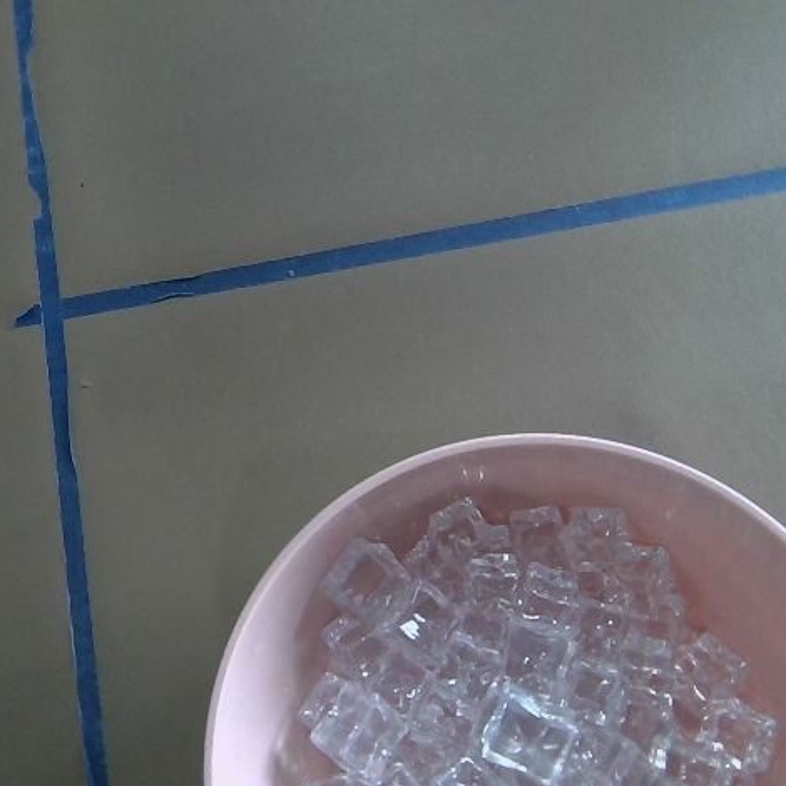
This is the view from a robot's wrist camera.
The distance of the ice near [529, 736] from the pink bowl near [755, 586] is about 9.3 cm.
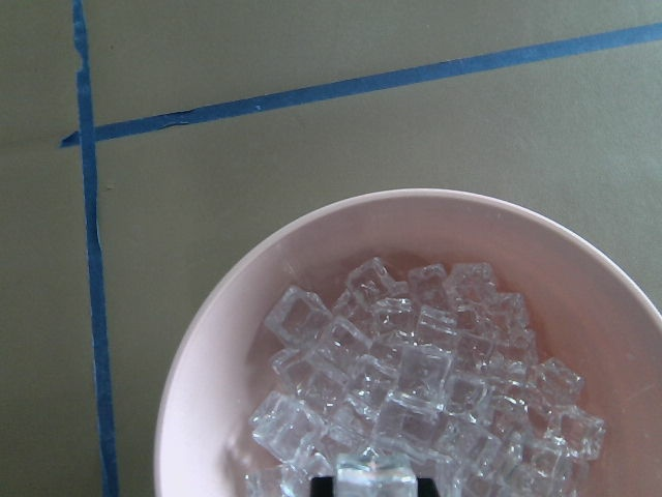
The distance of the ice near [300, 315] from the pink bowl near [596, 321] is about 13.4 cm.
